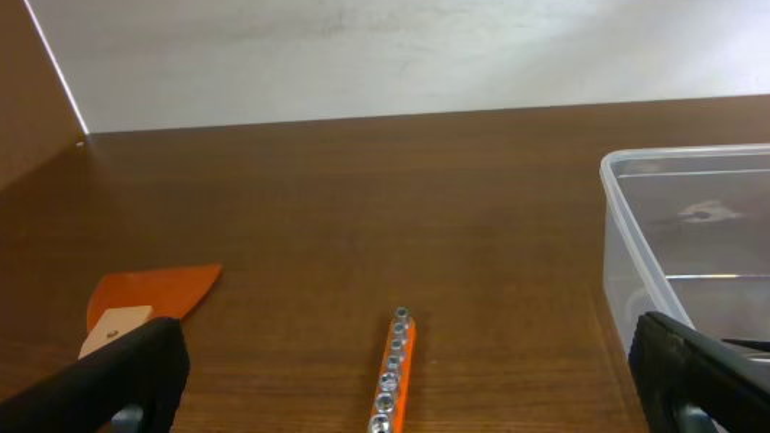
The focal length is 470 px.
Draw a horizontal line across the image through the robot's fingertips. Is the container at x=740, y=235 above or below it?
Above.

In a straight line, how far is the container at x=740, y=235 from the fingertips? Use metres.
~0.314 metres.

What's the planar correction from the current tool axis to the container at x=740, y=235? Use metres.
Right 0.223 metres / down 0.104 metres.

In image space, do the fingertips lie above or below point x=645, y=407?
Above.

